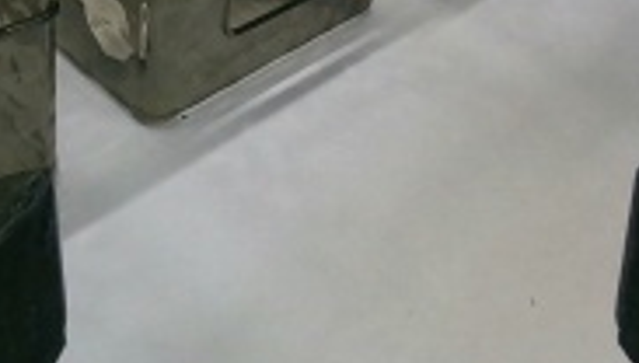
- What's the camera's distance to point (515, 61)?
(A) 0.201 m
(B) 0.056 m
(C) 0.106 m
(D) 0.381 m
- D
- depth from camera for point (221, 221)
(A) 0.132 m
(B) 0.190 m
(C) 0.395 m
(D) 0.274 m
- D
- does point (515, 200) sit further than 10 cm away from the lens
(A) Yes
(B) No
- A
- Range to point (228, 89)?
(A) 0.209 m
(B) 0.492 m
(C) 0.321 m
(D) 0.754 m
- C
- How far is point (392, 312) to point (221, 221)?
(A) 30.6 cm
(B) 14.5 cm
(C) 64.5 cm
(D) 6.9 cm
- D
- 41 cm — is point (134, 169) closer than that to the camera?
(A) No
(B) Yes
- B
